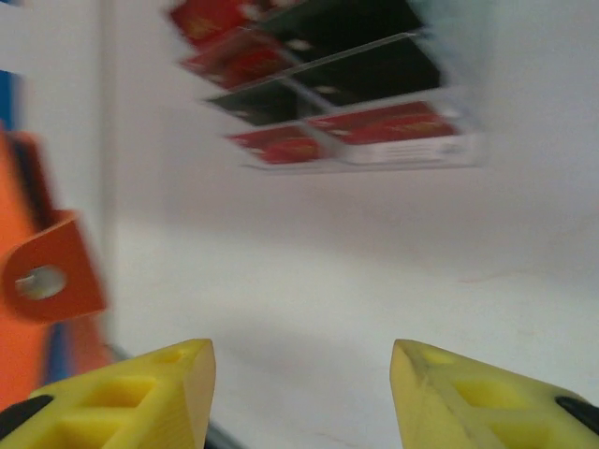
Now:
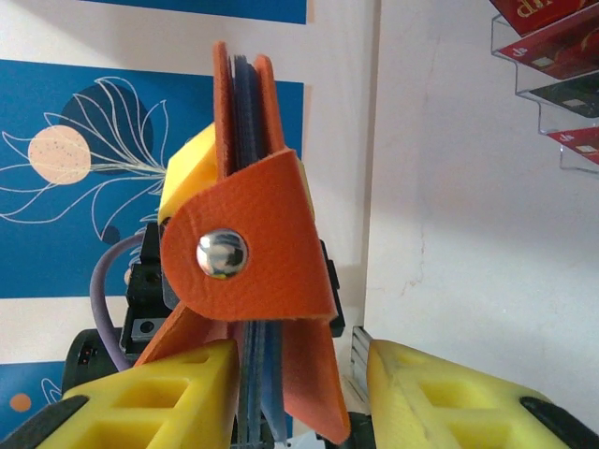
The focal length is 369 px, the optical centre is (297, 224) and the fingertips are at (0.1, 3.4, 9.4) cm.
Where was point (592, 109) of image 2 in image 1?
[256, 120]
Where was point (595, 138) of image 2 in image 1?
[262, 142]
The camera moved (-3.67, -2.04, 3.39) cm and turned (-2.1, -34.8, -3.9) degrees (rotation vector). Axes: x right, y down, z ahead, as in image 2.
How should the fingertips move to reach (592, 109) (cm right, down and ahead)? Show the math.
In image 1: (256, 120)
Lens distortion: small
Without the rotation = (256, 120) rotated by (2.1, 34.8, 3.9) degrees = (507, 95)
Shift in x = 507 - 592 = -85 px
Pixels from centre = 507 - 297 = 210 px
Depth = (focal length × move right - pixels from centre × move ahead) / shift = (369 × (-3.67) - 210 × 3.39) / (-85) = (-1354.23 - 711.9) / (-85) = -2066.13 / (-85) = 24.3 cm
Right of the camera ≈ 19.7 cm
Down from the camera ≈ -7.6 cm
Offset = (right, down, depth) - fingertips = (19.7, -7.6, 24.3) - (0.1, 3.4, 9.4) = (19.6, -11.0, 14.9) cm
Would closing now pinch that exact spot? no
